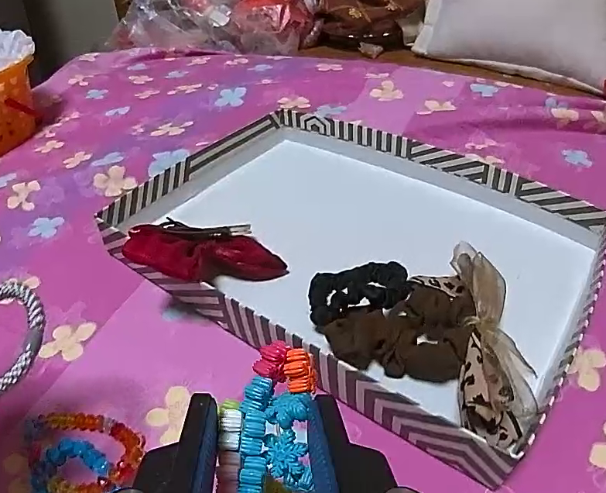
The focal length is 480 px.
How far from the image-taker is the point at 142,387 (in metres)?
0.260

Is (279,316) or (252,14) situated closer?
(279,316)

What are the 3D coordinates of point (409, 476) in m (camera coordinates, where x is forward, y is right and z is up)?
(0.209, 0.054, -0.110)

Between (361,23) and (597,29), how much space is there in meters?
0.471

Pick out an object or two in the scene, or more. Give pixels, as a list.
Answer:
- colourful beaded bracelet [276, 421]

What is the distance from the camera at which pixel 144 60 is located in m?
0.837

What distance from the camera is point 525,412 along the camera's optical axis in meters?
0.195

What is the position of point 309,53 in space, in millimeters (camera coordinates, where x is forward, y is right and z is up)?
(907, 21, 389)

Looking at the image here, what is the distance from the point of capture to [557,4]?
0.743 metres

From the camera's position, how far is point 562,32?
73.2 centimetres

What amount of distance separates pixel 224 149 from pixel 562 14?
74.1cm

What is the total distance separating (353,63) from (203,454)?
0.726 metres

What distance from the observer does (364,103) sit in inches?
22.32

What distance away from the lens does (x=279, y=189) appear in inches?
16.36

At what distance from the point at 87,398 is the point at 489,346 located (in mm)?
227

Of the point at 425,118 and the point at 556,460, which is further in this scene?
the point at 425,118

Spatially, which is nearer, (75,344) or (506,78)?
(75,344)

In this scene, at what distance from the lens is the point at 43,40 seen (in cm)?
154.1
